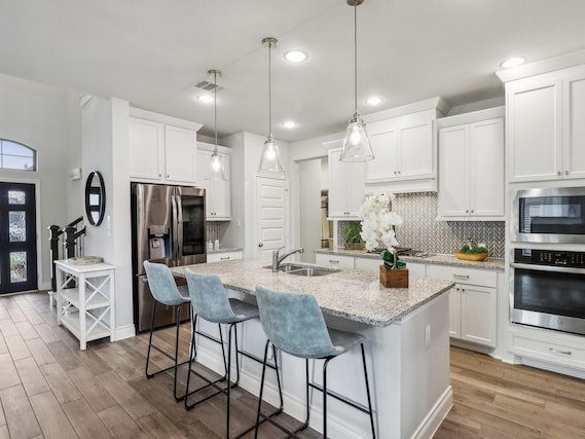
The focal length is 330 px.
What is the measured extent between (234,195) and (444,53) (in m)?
3.54

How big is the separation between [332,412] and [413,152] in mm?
2888

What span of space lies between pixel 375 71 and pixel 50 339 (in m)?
4.47

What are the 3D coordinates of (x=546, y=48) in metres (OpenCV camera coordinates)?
(2.01, -1.35, 2.52)

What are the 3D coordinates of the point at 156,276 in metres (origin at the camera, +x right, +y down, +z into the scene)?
(-1.04, 0.44, 2.57)

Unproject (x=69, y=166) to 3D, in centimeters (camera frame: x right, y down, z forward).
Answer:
(-442, -106, 671)

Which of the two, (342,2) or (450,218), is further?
(450,218)

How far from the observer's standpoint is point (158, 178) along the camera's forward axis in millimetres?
4180

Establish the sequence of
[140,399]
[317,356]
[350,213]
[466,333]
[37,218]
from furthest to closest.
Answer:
[37,218] → [350,213] → [466,333] → [140,399] → [317,356]

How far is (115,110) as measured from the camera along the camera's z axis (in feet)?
12.2

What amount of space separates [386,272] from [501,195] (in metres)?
1.93

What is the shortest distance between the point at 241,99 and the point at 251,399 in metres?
2.99

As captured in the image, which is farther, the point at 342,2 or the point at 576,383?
the point at 576,383

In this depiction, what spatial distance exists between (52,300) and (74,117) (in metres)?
3.59

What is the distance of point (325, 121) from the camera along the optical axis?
452cm

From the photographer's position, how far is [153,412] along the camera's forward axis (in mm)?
2346

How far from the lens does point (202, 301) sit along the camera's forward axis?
2.18 metres

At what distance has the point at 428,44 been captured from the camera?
2.49 metres

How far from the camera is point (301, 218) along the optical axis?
20.1 ft

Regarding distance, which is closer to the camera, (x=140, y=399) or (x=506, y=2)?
(x=506, y=2)

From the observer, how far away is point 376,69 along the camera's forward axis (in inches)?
115

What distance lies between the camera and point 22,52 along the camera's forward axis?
8.77 feet

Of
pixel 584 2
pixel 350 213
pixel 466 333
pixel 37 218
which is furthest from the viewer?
pixel 37 218
